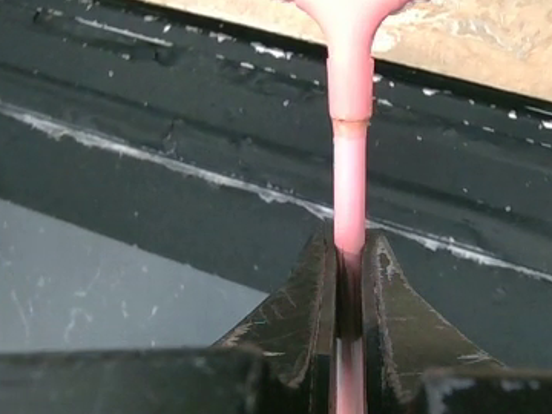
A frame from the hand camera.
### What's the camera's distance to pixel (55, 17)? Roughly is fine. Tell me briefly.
It's 285mm away.

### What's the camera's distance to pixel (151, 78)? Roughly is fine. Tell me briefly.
It's 276mm away.

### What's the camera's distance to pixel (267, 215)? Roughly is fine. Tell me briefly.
It's 273mm away.

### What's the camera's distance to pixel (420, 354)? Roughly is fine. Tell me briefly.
It's 76mm away.

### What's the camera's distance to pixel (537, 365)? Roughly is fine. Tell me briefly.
It's 32mm away.

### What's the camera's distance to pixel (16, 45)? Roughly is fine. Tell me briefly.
It's 296mm away.

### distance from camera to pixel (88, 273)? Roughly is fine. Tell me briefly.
Close to 321mm.

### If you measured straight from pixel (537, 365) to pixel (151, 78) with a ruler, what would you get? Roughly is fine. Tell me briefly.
Roughly 262mm.

